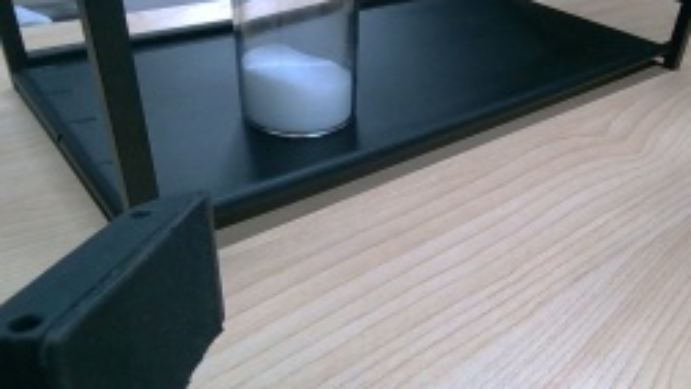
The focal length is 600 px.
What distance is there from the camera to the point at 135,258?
0.07 m

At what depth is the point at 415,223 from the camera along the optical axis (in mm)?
271

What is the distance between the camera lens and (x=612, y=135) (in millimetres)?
345

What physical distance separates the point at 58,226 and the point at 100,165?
0.03m

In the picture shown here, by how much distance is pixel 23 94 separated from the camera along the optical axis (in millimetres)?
365

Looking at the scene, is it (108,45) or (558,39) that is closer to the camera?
(108,45)

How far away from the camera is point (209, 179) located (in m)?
0.29

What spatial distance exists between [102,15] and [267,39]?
0.360 ft

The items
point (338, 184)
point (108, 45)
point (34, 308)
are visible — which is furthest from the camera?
point (338, 184)

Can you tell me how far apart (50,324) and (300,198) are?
22.4 centimetres

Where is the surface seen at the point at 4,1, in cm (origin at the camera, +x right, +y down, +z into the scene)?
(-19.0, -11.0, 36.2)

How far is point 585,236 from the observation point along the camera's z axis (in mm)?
260

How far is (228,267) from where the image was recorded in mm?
246

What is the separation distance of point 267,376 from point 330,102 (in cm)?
15.5

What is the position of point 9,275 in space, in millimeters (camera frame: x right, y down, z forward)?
(-124, 30, 244)

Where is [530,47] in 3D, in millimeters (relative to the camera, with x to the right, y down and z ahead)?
(144, -114, 445)

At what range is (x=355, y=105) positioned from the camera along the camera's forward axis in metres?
0.34

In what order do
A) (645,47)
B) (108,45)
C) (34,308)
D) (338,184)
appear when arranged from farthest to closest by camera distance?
(645,47)
(338,184)
(108,45)
(34,308)

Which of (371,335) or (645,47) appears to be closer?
(371,335)

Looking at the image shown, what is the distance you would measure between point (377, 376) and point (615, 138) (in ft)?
0.76

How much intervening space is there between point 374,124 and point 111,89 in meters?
0.16

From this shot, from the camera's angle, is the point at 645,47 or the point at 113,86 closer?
the point at 113,86

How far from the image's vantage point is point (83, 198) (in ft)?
0.95
